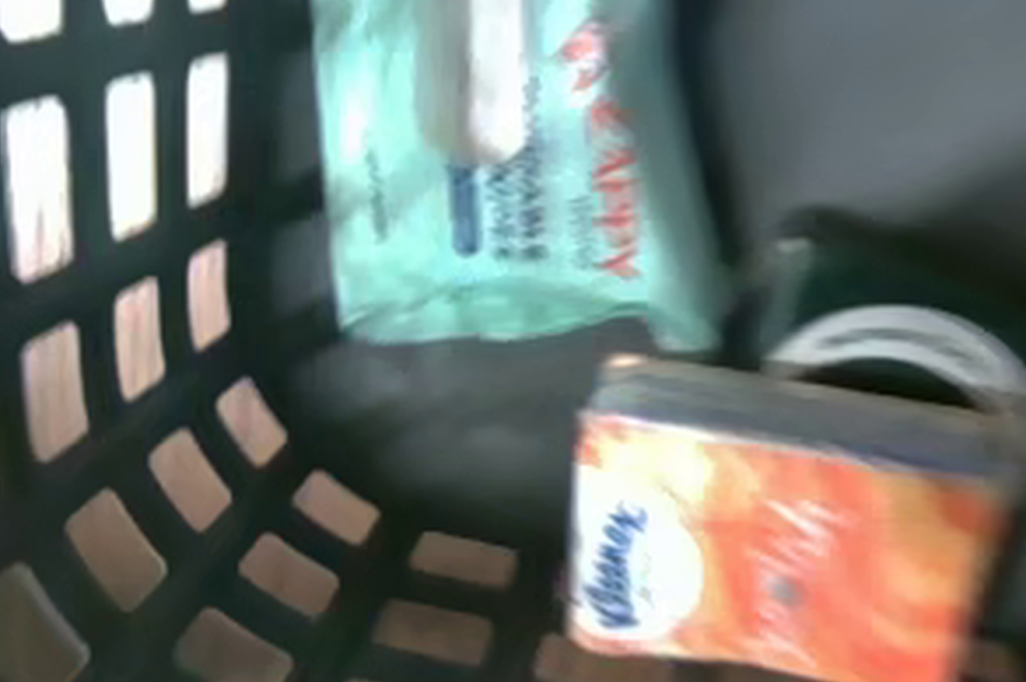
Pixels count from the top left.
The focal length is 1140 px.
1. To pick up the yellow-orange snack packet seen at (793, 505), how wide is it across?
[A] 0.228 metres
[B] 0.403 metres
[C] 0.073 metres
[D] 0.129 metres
[C] 0.073 metres
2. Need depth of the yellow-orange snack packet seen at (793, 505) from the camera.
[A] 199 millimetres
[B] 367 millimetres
[A] 199 millimetres
